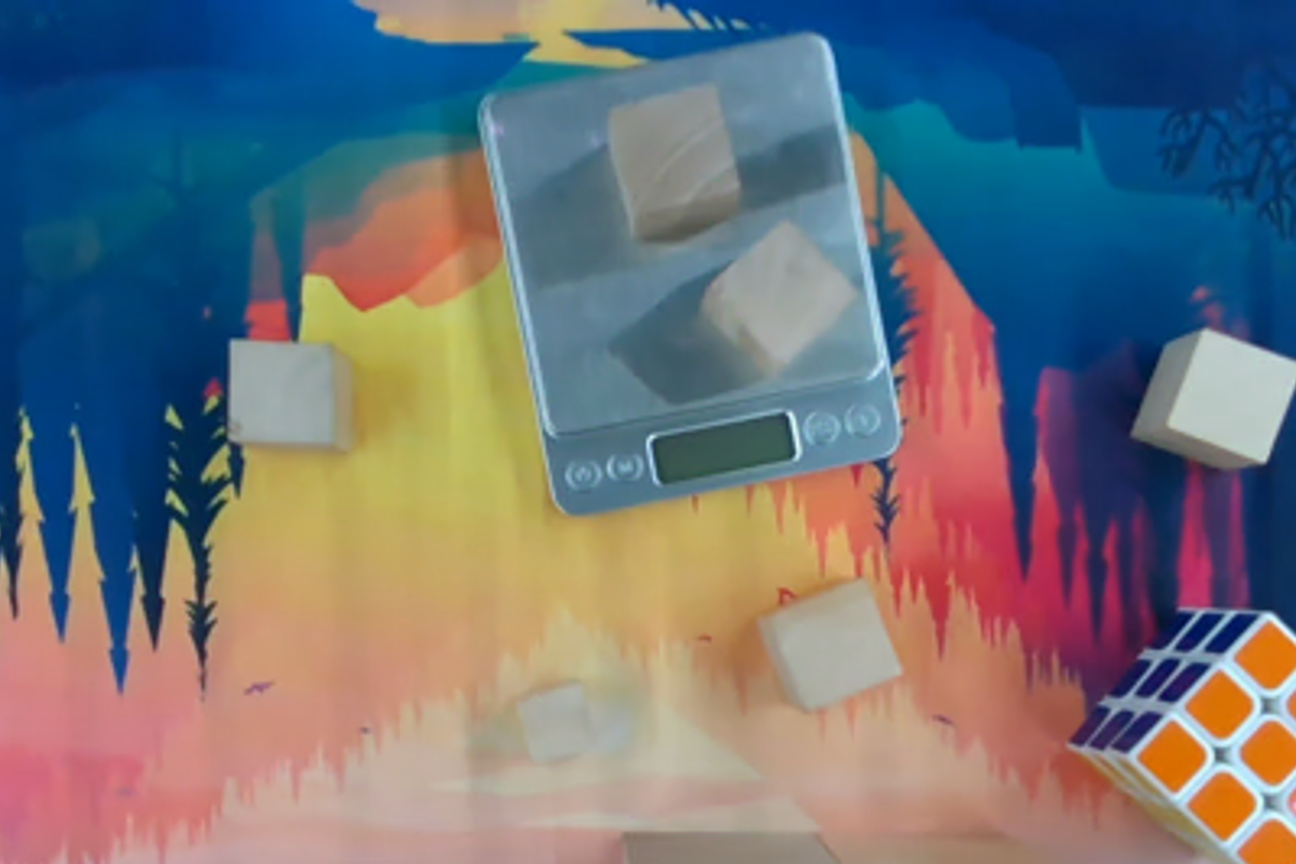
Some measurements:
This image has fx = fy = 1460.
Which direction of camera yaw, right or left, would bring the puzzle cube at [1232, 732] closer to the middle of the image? right
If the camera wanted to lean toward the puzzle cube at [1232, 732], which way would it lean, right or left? right
